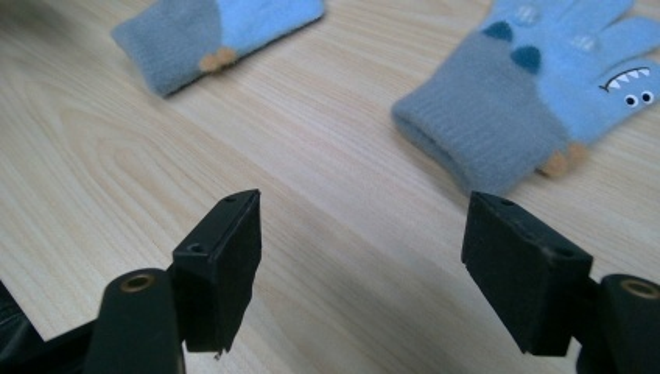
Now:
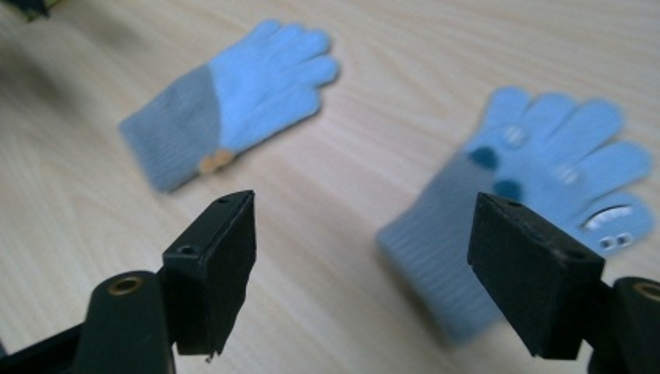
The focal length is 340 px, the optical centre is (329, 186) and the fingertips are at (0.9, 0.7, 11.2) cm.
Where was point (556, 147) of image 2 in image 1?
[569, 23]
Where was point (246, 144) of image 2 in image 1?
[250, 44]
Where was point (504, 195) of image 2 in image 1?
[522, 65]
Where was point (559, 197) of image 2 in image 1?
[578, 63]
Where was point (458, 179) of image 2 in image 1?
[473, 53]
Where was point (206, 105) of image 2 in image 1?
[205, 12]
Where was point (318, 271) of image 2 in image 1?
[330, 154]
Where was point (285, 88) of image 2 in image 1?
out of view
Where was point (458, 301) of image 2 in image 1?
[485, 151]
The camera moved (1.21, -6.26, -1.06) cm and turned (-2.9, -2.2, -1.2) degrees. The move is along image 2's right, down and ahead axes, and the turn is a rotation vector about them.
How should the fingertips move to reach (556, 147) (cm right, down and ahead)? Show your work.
In image 1: (569, 23)
Lens distortion: small
Without the rotation = (569, 23) rotated by (2.9, 2.2, 1.2) degrees = (600, 2)
Shift in y = 2 - 147 = -145 px
Pixels from centre = 2 - 186 = -184 px
Depth = (focal length * move down - pixels from centre * move ahead) / shift = (340 * (-6.26) - (-184) * (-1.06)) / (-145) = (-2128.4 - 195.04) / (-145) = -2323.44 / (-145) = 16.0 cm
Right of the camera = (x - centre x) * depth / focal length = (556 - 329) * 16.0 / 340 = 10.7 cm
Down from the camera = (y - centre y) * depth / focal length = (147 - 186) * 16.0 / 340 = -1.8 cm
Offset = (right, down, depth) - fingertips = (10.7, -1.8, 16.0) - (0.9, 0.7, 11.2) = (9.8, -2.5, 4.8) cm
If I closed now, would that point be between the fingertips? no
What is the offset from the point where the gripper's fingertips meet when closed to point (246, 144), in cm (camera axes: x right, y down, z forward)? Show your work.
In image 1: (250, 44)
Lens distortion: small
Without the rotation = (250, 44) rotated by (2.9, 2.2, 1.2) degrees = (265, 23)
Shift in y = 23 - 144 = -121 px
Pixels from centre = 23 - 186 = -163 px
Depth = (focal length * move down - pixels from centre * move ahead) / shift = (340 * (-6.26) - (-163) * (-1.06)) / (-121) = (-2128.4 - 172.78) / (-121) = -2301.18 / (-121) = 19.0 cm
Right of the camera = (x - centre x) * depth / focal length = (246 - 329) * 19.0 / 340 = -4.6 cm
Down from the camera = (y - centre y) * depth / focal length = (144 - 186) * 19.0 / 340 = -2.3 cm
Offset = (right, down, depth) - fingertips = (-4.6, -2.3, 19.0) - (0.9, 0.7, 11.2) = (-5.5, -3.0, 7.8) cm
If I closed now, would that point be between the fingertips? no
